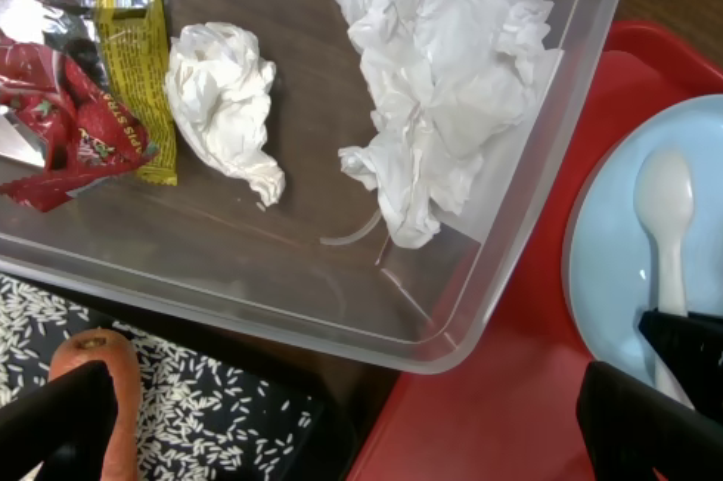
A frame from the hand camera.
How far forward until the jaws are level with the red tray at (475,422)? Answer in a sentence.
In the gripper's forward direction, the gap from the tips to the red tray measures 5.7 inches.
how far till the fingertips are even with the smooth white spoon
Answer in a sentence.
Along the tool axis, the smooth white spoon sits beyond the tool tip by 7.8 inches.
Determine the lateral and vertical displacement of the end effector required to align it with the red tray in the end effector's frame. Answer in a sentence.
Aiming the tool tip at the red tray without moving forward requires 3.1 inches to the right and 7.0 inches down.
